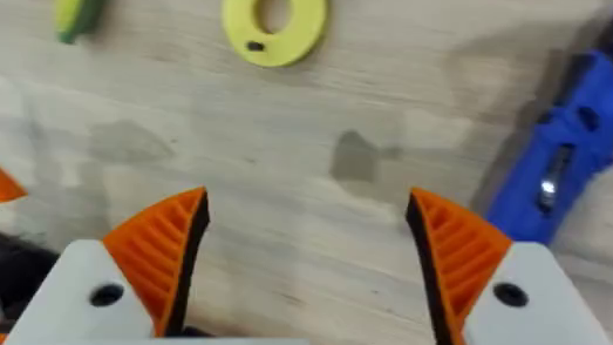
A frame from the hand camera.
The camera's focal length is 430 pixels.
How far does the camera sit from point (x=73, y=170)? Roughly 47.3 cm
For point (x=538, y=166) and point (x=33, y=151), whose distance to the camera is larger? Point (x=33, y=151)
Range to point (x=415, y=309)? Roughly 38.6 cm
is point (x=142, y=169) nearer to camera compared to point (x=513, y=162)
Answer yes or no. No
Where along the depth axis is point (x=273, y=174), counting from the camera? Roughly 39.9 cm
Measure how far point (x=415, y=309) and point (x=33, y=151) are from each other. Roughly 44.8 cm
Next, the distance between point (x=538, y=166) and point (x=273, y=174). Roughly 21.5 cm
